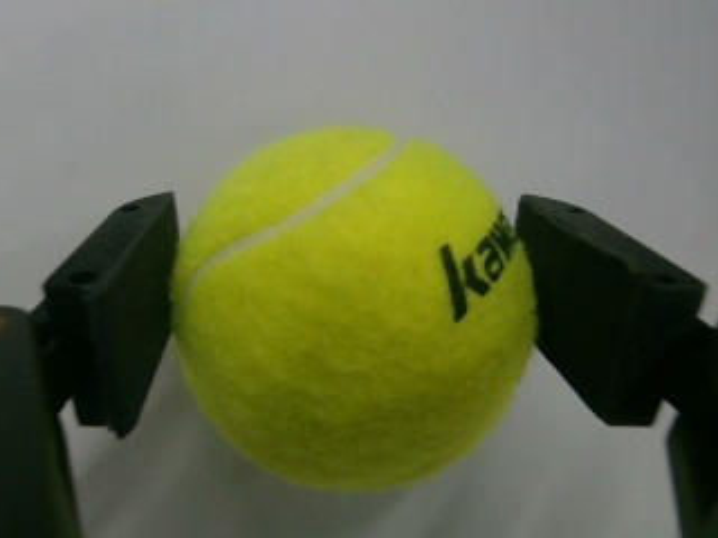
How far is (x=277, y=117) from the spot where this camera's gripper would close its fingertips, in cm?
5.5

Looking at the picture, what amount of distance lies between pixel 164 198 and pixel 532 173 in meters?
0.114

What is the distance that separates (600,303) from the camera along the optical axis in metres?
0.084

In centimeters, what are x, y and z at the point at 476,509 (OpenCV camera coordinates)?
(2.8, 5.8, 12.0)

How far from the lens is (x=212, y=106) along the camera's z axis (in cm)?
13.6

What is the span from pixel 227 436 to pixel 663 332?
0.227 ft

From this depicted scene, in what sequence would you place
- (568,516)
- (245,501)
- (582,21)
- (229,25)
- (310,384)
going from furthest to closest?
(582,21) → (229,25) → (568,516) → (245,501) → (310,384)

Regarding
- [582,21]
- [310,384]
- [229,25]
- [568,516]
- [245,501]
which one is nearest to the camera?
[310,384]

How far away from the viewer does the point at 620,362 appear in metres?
0.081

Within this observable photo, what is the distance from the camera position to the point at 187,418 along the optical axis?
10.9 cm

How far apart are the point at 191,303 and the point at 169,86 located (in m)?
0.091

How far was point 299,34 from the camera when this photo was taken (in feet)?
0.500

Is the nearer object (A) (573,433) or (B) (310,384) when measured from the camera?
(B) (310,384)

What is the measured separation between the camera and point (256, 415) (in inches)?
2.63

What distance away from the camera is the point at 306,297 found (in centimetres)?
6.1

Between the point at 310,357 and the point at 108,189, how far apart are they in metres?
0.089

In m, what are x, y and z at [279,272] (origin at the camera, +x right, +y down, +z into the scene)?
(-0.010, 0.000, 0.062)

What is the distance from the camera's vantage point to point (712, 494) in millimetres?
67

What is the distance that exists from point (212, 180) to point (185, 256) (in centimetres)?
5.6

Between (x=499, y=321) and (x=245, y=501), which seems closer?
(x=499, y=321)

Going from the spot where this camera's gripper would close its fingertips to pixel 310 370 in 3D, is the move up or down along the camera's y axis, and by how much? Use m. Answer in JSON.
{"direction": "down", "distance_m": 0.018}

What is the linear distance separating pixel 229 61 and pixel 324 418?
118 millimetres

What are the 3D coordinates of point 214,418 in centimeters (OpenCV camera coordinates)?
(-2.3, 2.4, 7.5)

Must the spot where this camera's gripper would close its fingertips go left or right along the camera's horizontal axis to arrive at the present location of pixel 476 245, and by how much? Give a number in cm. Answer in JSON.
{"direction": "right", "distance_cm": 2.1}

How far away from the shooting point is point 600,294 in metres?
0.084

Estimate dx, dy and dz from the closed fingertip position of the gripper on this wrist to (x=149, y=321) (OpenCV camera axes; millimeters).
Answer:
(-32, 14, -25)

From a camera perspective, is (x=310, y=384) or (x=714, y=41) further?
(x=714, y=41)
